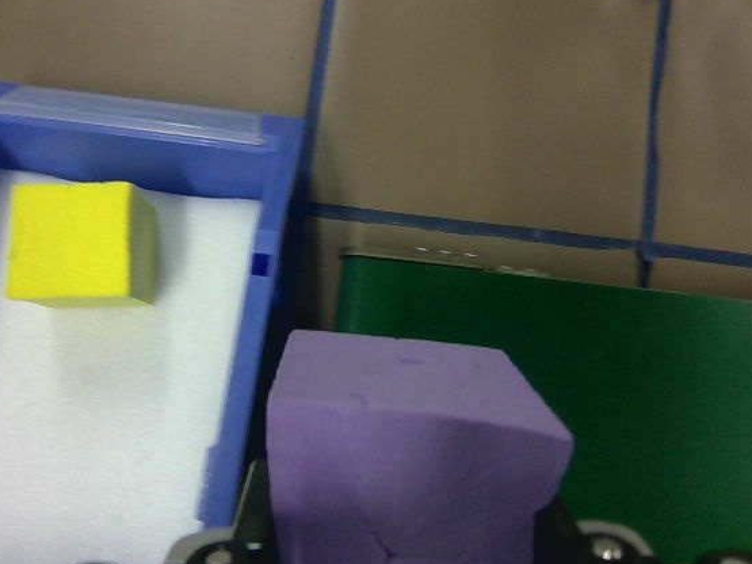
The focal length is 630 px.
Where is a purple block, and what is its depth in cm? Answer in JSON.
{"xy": [415, 452], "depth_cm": 14.0}
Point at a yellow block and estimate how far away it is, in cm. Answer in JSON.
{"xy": [84, 246], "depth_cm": 31.4}
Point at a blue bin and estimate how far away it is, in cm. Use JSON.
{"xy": [72, 136], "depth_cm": 35.5}
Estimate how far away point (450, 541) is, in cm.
14.3
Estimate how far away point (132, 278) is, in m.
0.320
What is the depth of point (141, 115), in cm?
35.5
